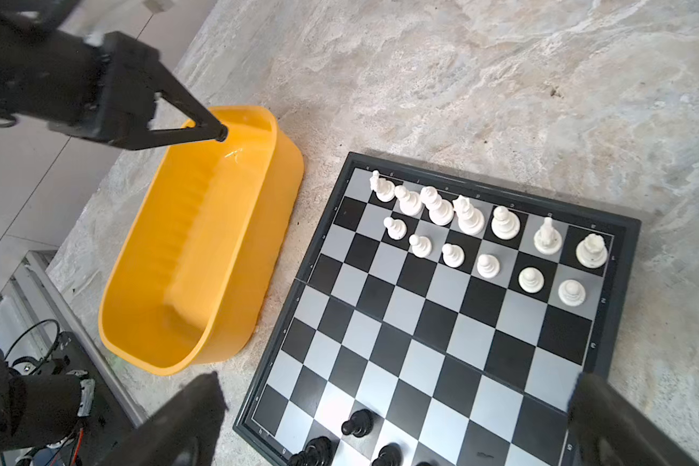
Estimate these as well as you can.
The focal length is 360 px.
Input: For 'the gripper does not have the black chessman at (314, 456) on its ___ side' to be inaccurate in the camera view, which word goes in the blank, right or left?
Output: Left.
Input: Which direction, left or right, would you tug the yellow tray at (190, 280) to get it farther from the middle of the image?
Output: Left.
